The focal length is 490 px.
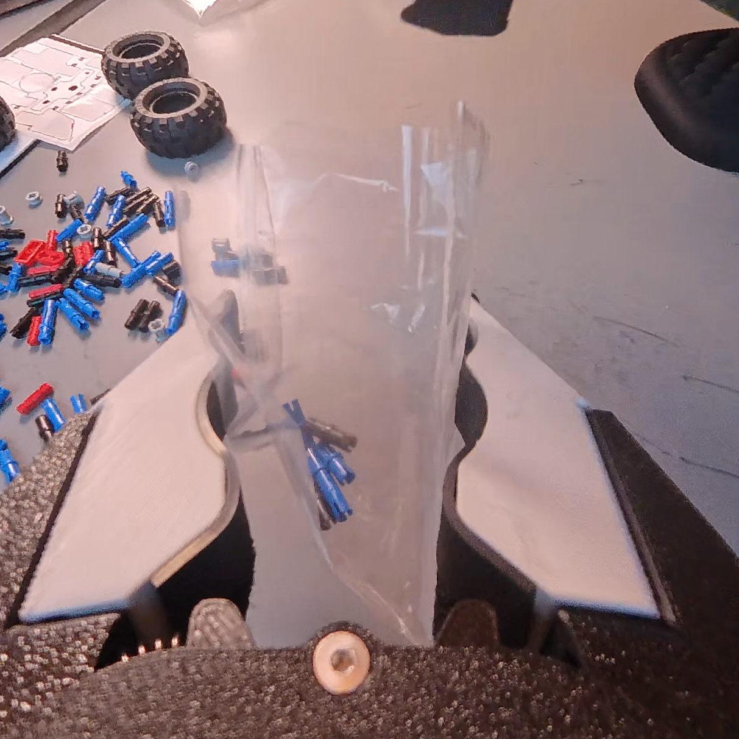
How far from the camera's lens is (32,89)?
1.094ft

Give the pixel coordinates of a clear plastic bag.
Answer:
[378,337]

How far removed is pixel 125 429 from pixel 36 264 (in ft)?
0.713

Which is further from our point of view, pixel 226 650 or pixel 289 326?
pixel 289 326

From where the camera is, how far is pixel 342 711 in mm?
51

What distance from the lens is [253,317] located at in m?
0.110

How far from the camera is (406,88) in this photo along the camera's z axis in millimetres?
324

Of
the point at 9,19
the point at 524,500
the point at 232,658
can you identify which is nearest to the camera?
the point at 232,658

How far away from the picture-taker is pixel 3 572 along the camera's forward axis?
6.4 centimetres

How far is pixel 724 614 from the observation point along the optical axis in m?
0.063

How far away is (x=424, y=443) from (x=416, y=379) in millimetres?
14

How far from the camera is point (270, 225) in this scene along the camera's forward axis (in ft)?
0.383

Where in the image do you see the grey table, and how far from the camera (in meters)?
[657, 337], 0.214 meters

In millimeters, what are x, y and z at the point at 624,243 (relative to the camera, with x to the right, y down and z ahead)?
(125, -62, 243)

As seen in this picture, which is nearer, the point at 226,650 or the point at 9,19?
the point at 226,650

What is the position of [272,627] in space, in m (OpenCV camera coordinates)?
(-0.032, 0.083, 0.161)

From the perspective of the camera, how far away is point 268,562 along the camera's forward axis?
17.1 centimetres

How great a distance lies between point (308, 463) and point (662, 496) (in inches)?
2.65

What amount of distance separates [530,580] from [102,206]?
0.297 meters
